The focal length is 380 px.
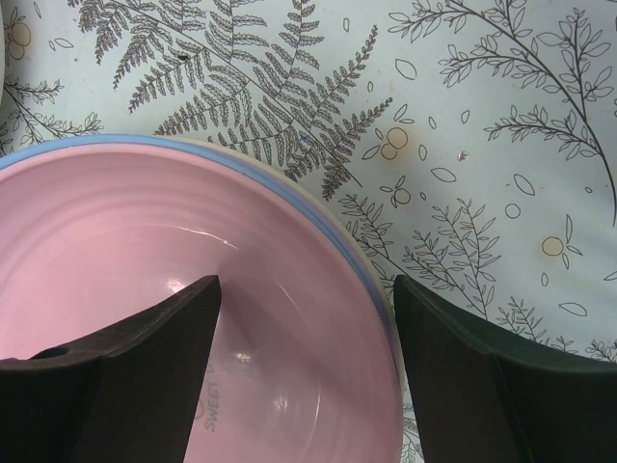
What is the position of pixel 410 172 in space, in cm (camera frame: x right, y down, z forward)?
(4.2, -2.7, 15.9)

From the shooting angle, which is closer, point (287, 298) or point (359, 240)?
point (287, 298)

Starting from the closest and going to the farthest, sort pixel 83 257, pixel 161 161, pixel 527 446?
pixel 527 446 → pixel 161 161 → pixel 83 257

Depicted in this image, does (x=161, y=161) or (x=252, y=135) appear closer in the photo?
(x=161, y=161)

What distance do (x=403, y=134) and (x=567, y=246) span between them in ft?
0.27

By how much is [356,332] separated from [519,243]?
8.1cm

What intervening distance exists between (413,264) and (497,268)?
0.116 feet

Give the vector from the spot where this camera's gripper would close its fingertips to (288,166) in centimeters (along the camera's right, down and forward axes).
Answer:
(-0.7, -4.9, 1.7)

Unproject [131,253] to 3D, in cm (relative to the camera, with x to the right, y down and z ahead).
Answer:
(-7.0, 0.7, 14.8)

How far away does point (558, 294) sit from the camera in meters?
0.16

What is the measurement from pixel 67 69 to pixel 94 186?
77 mm

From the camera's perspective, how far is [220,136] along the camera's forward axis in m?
0.17

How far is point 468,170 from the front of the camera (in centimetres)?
15.5

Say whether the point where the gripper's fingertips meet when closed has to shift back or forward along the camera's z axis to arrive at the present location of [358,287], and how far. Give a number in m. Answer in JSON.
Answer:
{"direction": "back", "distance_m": 0.022}

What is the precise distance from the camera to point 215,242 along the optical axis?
142 mm

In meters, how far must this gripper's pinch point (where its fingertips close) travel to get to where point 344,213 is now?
0.04

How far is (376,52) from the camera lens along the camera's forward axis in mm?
151

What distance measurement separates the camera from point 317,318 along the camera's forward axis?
139mm

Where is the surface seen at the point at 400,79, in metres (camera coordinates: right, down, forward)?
(0.037, -0.063, 0.152)

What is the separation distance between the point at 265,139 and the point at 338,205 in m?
0.04

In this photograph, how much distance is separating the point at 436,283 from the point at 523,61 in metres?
0.09

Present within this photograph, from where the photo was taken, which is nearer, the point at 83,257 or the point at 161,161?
the point at 161,161

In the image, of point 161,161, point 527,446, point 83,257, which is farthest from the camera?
point 83,257

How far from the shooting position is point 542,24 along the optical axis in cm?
14.0

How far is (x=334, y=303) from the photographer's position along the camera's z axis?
0.13 m

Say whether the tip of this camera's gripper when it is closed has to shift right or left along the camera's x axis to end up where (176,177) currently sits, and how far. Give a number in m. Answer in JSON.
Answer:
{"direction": "left", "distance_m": 0.045}

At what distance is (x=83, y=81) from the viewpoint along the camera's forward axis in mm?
173
